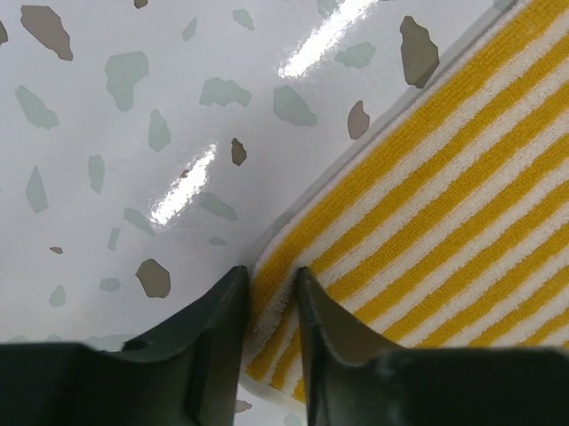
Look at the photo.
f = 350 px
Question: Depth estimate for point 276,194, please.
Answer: Roughly 142 millimeters

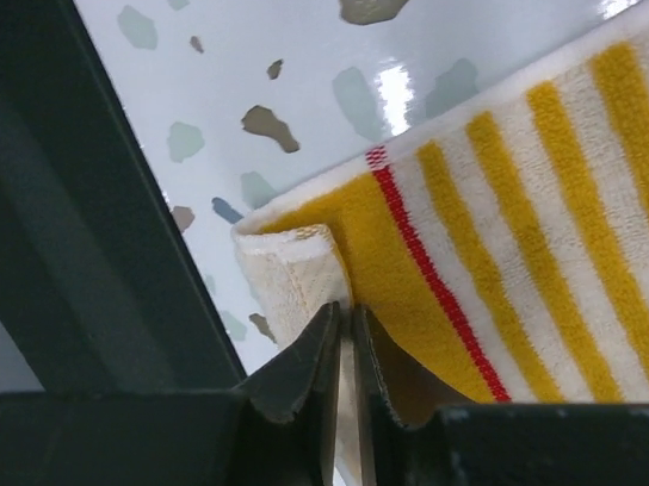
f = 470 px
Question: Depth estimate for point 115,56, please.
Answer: Roughly 152 millimeters

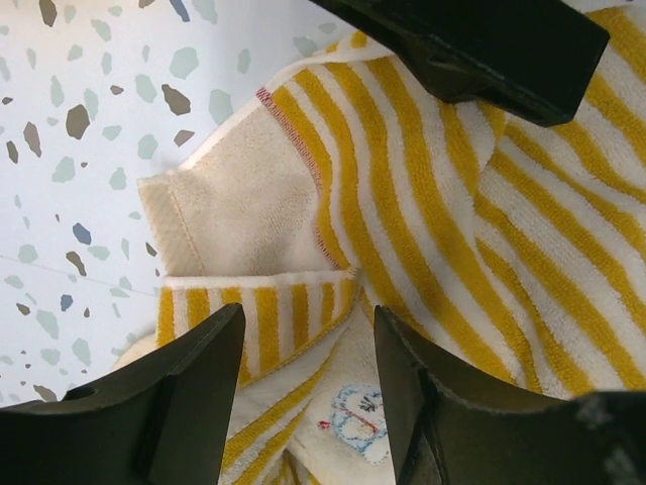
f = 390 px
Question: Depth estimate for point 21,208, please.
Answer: Roughly 264 millimeters

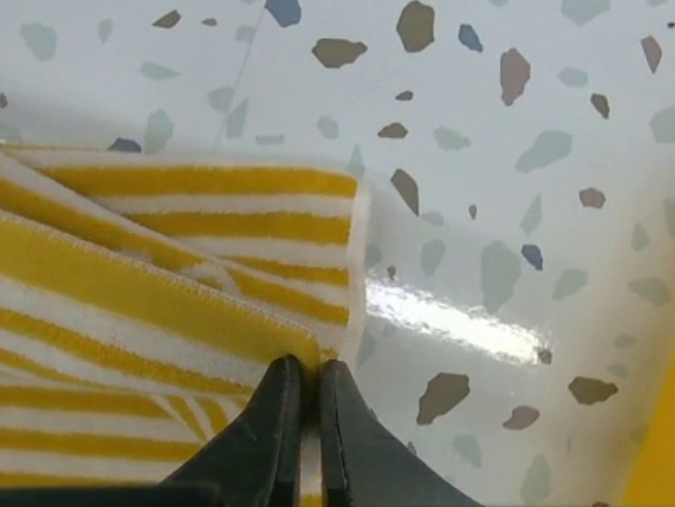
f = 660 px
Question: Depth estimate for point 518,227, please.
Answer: Roughly 254 millimeters

